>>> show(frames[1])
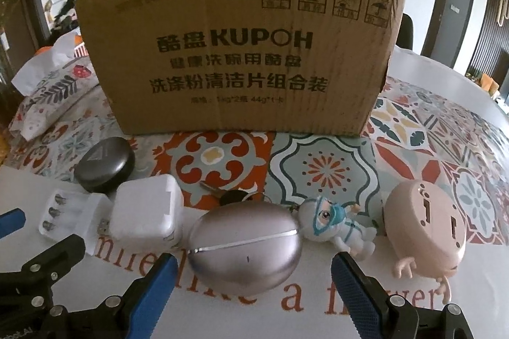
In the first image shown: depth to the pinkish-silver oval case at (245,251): 0.105 meters
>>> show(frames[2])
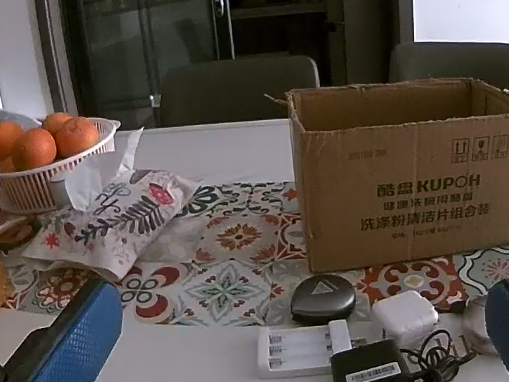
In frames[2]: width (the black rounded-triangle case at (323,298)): 0.056 meters
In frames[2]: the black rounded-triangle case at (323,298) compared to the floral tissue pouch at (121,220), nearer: the black rounded-triangle case
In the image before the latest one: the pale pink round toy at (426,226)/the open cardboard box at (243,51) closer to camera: the pale pink round toy
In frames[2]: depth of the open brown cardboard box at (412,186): 0.396 meters
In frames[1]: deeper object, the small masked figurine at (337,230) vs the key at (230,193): the key
